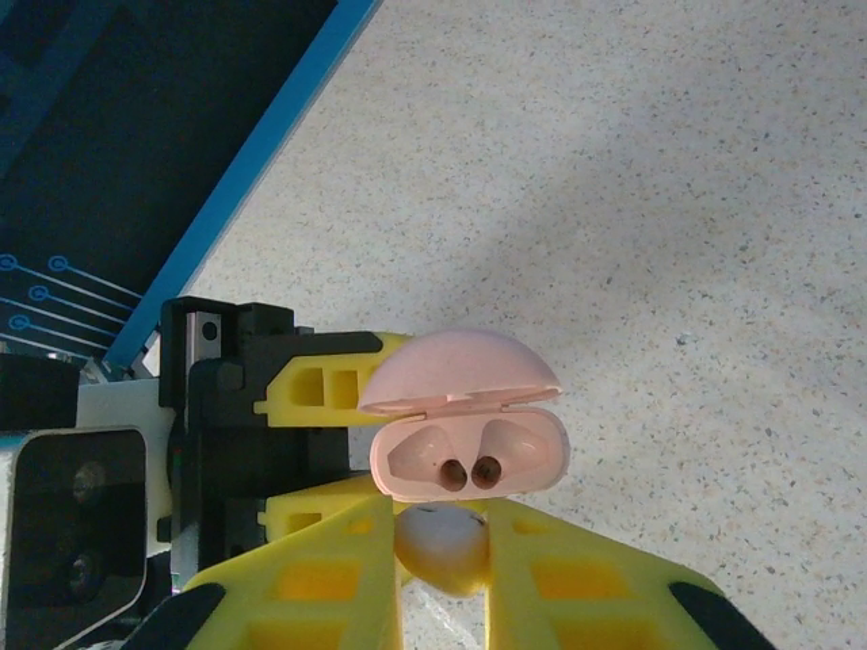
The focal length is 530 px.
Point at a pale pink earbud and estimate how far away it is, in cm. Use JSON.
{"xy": [440, 554], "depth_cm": 8.2}
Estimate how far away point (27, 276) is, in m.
0.534
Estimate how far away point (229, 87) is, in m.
0.595
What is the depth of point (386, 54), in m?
0.556
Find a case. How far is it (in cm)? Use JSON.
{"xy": [468, 452], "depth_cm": 12.7}
